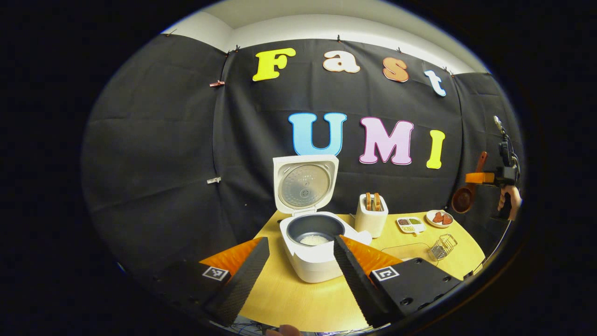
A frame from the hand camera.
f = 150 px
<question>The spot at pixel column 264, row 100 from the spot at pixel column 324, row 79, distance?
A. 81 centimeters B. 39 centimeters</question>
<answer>B</answer>
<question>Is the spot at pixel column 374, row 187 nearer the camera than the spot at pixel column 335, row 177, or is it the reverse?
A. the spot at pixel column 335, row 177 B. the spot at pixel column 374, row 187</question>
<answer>A</answer>
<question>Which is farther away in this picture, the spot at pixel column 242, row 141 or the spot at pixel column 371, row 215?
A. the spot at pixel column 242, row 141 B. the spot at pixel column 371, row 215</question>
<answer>A</answer>
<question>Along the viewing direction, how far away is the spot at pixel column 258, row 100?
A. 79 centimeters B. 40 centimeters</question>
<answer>A</answer>
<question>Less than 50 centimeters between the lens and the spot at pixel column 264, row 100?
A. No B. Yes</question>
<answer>A</answer>
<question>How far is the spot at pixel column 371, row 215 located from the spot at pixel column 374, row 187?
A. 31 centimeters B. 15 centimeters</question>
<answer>A</answer>
